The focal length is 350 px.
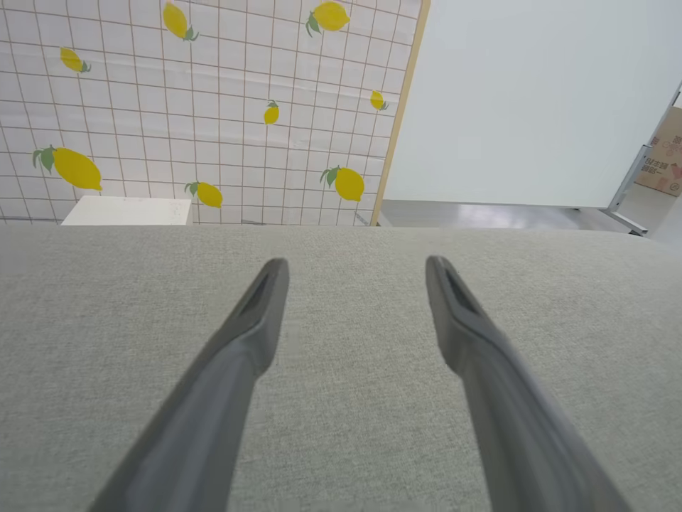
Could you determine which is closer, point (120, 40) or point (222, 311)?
point (222, 311)

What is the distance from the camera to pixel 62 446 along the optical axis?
14.9 centimetres

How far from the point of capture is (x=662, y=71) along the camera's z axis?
1113mm

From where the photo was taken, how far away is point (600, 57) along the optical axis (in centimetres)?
103.1

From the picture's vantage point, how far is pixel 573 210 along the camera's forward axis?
145.3 cm

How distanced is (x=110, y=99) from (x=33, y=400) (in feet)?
2.204

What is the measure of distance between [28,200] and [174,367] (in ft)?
2.593

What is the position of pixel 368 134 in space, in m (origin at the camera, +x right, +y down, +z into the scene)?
(0.065, -0.289, 0.813)

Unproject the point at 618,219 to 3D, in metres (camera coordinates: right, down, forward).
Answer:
(1.150, -0.152, 1.395)

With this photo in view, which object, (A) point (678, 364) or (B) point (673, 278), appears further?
(B) point (673, 278)

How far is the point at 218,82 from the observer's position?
0.673 metres

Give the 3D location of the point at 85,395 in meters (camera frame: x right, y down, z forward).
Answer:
(-0.126, 0.069, 0.170)

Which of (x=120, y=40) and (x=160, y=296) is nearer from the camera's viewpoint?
(x=160, y=296)

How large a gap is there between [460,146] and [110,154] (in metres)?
0.951

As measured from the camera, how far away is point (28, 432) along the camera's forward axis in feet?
0.496

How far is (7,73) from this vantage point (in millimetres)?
575

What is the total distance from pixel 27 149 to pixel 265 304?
33.52 inches

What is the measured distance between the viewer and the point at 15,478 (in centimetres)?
13.6

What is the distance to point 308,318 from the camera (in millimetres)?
239

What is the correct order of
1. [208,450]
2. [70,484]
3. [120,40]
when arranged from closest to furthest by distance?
[208,450]
[70,484]
[120,40]

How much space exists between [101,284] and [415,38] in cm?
75.8

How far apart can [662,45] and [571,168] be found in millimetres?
467

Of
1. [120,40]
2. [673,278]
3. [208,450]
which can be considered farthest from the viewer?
[120,40]
